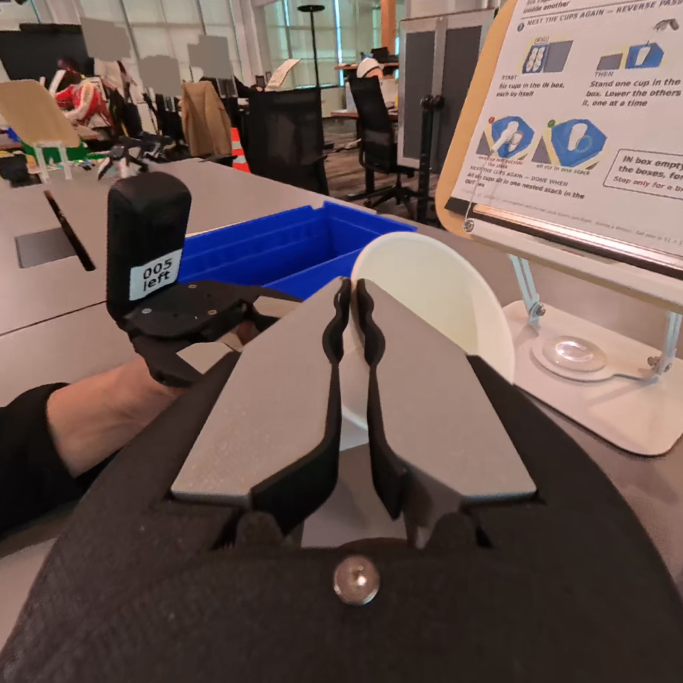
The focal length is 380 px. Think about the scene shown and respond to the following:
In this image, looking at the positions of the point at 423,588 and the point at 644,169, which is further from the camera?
the point at 644,169

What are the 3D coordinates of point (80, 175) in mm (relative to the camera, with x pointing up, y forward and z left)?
(661, 1503, 1024)

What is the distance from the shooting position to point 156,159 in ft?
5.542

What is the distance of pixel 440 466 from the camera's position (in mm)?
69

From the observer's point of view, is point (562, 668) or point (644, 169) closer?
point (562, 668)

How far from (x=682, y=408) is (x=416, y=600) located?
43.2cm

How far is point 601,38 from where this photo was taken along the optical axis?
0.906ft

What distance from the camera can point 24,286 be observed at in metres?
0.685

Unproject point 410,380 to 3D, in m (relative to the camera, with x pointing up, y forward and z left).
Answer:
(-0.009, 0.087, -0.016)

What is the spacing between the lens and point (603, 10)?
274 mm

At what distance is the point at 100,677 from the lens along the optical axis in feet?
0.148

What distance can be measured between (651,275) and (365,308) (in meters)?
0.247

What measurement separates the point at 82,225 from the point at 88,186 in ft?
1.607

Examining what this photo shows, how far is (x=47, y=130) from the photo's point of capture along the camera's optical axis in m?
1.447

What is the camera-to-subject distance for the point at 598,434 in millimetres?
334

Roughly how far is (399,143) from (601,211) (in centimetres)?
78.3

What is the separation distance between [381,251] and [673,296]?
210mm

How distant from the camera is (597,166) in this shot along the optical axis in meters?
0.284

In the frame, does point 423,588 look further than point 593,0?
No

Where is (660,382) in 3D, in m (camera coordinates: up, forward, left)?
(-0.040, 0.376, -0.325)
